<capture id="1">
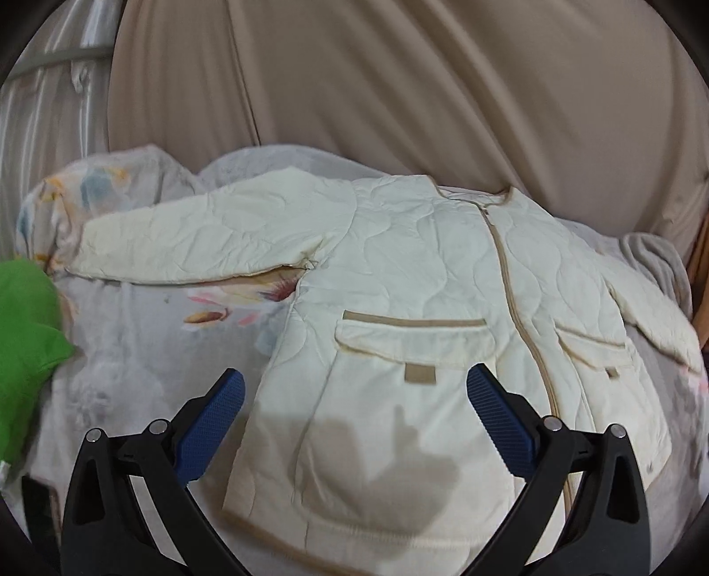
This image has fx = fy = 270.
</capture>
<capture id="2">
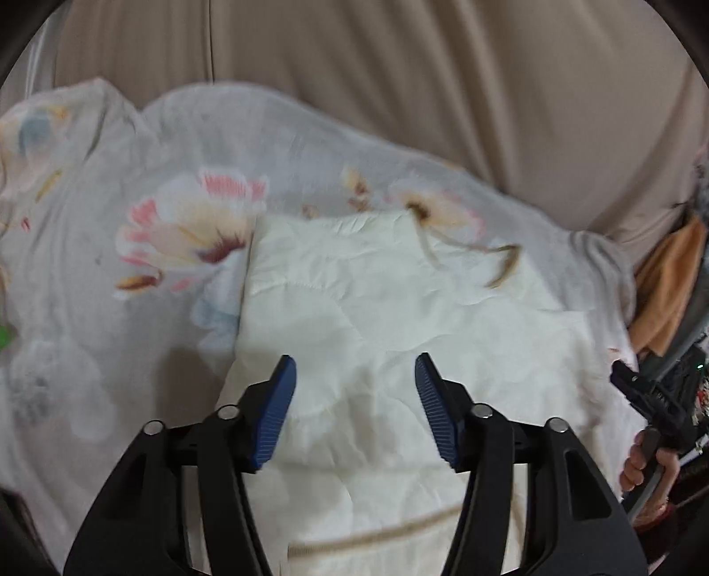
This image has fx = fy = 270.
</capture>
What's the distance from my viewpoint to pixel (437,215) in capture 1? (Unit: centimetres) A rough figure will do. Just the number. 43
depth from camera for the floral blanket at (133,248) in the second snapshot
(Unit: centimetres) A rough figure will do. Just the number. 22
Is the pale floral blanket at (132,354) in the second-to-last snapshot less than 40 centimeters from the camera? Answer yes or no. yes
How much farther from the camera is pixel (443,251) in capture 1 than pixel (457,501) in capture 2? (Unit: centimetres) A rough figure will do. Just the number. 21
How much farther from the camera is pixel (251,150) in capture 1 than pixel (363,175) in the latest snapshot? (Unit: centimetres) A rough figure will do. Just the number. 6
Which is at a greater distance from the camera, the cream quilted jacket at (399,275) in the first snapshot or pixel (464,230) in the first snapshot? pixel (464,230) in the first snapshot
